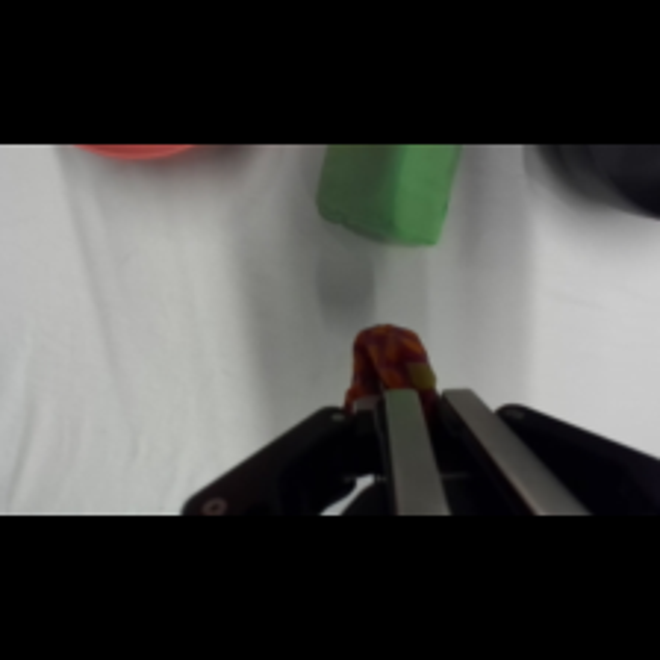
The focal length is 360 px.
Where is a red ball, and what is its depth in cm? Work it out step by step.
Location: (387, 355)
Opposite edges: (355, 368), (428, 368)
Span in the image = 428 - 355 = 73 px
Actual span ≈ 2.9 cm
Distance from the camera = focal length × actual span / span in the image = 360 × 2.9 / 73 = 14.3 cm
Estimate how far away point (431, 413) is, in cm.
12.0
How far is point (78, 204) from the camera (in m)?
0.273
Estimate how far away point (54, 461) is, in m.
0.321
